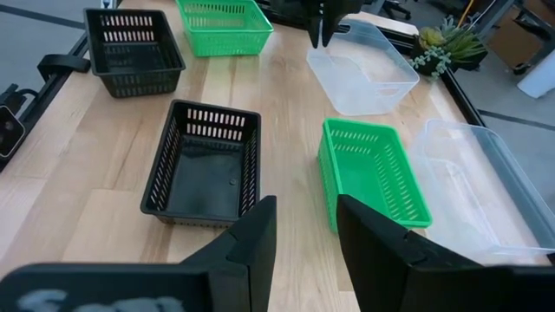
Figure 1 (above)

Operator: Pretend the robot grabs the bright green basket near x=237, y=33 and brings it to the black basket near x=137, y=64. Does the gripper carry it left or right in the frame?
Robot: left
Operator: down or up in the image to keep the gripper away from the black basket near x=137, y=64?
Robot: down
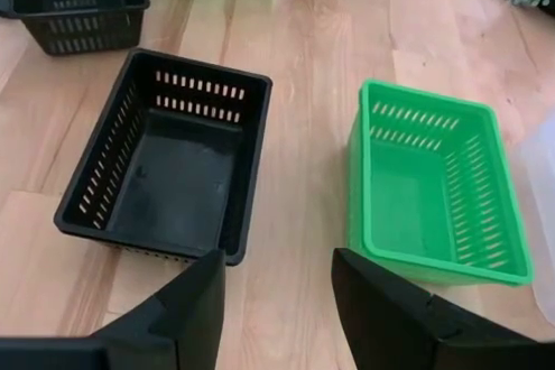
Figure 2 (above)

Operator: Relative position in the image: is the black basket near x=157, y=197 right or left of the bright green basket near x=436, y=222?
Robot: left
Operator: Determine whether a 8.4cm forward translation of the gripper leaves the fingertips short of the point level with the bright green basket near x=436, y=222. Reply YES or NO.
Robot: YES
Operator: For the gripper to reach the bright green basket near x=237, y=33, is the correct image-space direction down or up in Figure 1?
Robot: up
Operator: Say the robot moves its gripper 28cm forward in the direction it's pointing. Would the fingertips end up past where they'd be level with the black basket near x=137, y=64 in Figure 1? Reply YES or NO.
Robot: NO
